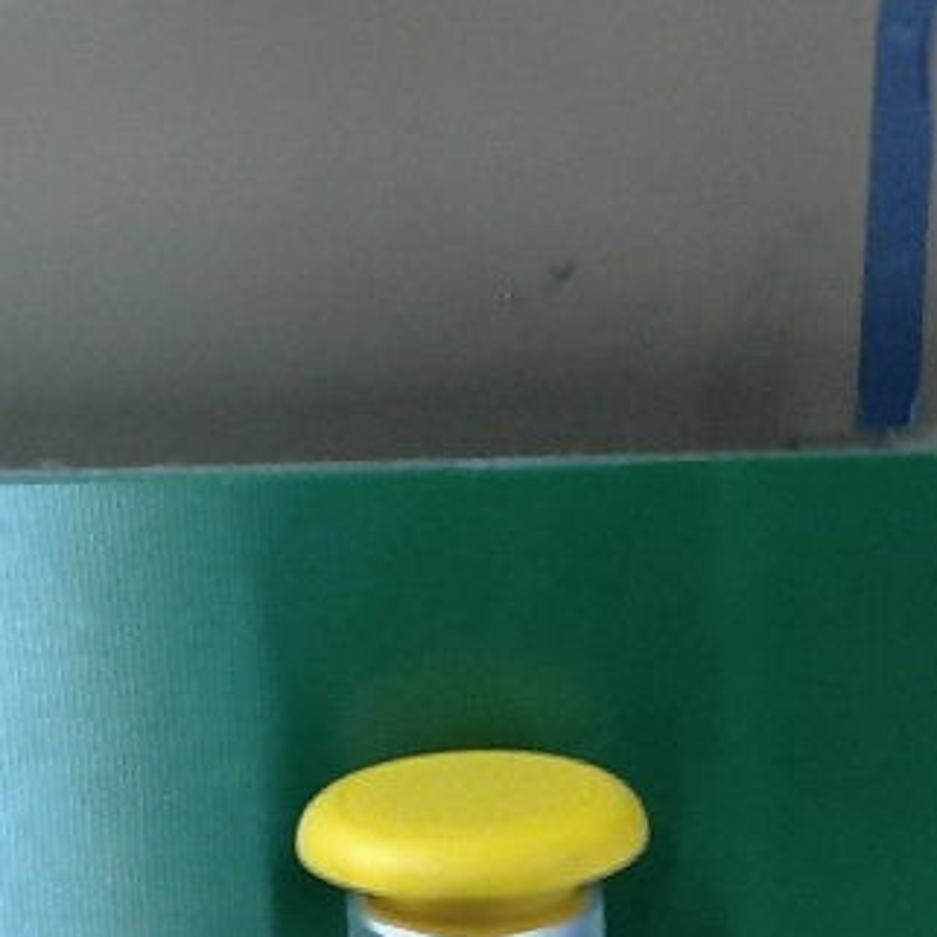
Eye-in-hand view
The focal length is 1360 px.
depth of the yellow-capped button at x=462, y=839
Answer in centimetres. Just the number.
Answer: 15.2
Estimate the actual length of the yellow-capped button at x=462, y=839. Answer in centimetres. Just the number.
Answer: 4.1
